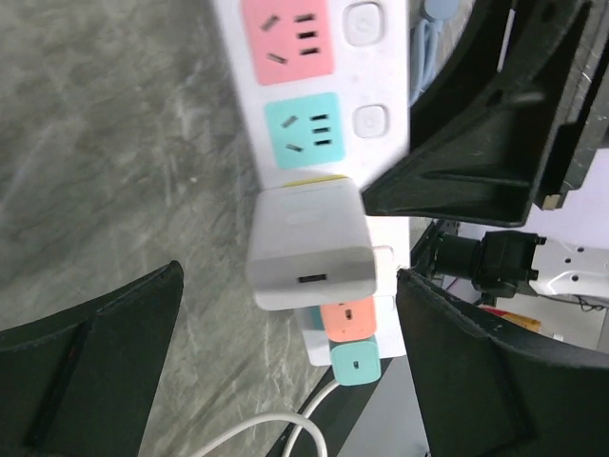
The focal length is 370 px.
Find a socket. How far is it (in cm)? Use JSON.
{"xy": [305, 129], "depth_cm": 17.4}
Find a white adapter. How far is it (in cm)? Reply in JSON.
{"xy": [311, 256], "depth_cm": 14.8}
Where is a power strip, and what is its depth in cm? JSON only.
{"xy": [320, 66], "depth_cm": 15.8}
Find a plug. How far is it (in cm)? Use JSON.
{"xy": [349, 321], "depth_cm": 19.3}
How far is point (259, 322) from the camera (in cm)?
29.6
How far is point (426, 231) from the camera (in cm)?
55.3
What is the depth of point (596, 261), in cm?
42.0
